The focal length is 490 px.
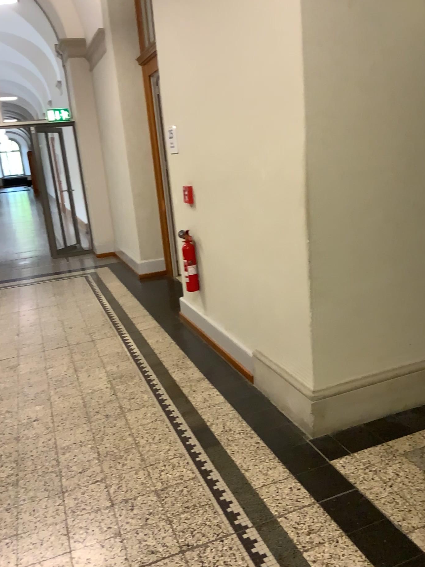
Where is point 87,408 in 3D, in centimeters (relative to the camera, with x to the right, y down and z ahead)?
(-79, 79, 311)

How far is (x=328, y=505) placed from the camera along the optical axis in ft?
6.84

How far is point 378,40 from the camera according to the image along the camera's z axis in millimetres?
2287

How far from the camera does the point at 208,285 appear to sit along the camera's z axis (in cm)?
384

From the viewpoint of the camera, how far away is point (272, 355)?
292cm

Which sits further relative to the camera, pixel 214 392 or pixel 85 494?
pixel 214 392

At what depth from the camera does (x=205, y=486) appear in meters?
2.27

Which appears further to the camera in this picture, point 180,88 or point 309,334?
point 180,88

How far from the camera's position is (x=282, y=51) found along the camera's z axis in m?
2.28

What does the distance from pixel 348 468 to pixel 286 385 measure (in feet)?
1.98

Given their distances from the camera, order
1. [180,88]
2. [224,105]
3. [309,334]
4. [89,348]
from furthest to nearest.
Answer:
[89,348], [180,88], [224,105], [309,334]

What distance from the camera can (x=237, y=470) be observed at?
7.76ft

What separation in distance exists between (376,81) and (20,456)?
265cm

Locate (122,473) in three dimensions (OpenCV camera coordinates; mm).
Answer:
(-444, 932, 2434)

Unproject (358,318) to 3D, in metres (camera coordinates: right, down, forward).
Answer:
(0.77, 0.18, 2.59)

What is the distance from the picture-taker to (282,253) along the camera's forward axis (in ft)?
8.54

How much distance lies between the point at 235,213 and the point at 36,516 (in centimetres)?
197

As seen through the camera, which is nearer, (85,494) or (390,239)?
(85,494)

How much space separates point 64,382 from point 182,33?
263 cm

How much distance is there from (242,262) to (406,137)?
120 cm

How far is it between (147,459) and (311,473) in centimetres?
83

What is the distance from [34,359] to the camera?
3.98 metres

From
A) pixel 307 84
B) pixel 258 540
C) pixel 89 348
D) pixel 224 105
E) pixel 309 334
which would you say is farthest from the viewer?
pixel 89 348
